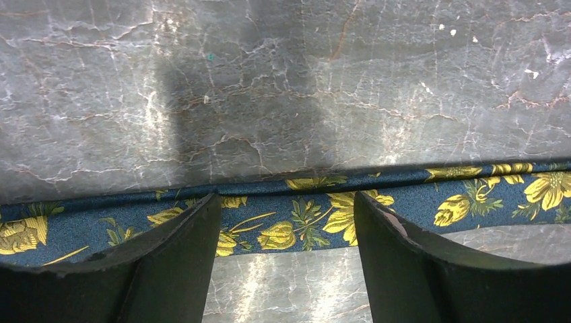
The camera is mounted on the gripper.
Can you tell how far point x=467, y=149 is from the camera?
A: 17.2 centimetres B: 9.6 centimetres

A

Need depth of point x=435, y=230 from the camera.
A: 11.5 centimetres B: 18.6 centimetres C: 30.2 centimetres

B

Of point x=460, y=31 and point x=341, y=304, which is a longer way from the camera?
A: point x=460, y=31 B: point x=341, y=304

B

Seen from the camera, which is farther off, point x=436, y=229 or point x=50, y=297?
A: point x=436, y=229 B: point x=50, y=297

A

Find the real distance, not the image one, between point x=436, y=229 and point x=460, y=31.
A: 106.4 centimetres B: 11.7 centimetres C: 50.9 centimetres D: 24.4 centimetres

B

Give the 3D distance separating point x=486, y=60 and point x=341, y=304.
A: 18.2 centimetres B: 9.5 centimetres

A

What's the range from the camera to point x=486, y=60?
A: 14.9 centimetres B: 9.1 centimetres

A

